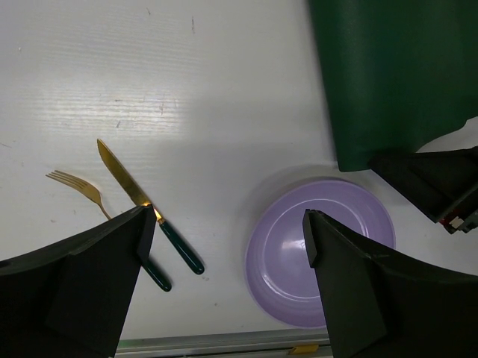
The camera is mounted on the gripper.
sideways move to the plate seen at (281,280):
6 centimeters to the right.
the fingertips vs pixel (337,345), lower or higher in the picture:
Higher.
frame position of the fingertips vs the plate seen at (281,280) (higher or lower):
Higher.
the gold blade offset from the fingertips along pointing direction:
14 centimeters.
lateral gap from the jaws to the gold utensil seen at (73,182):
18 centimeters to the left.
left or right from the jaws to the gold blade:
Left.
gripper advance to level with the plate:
6 centimeters.
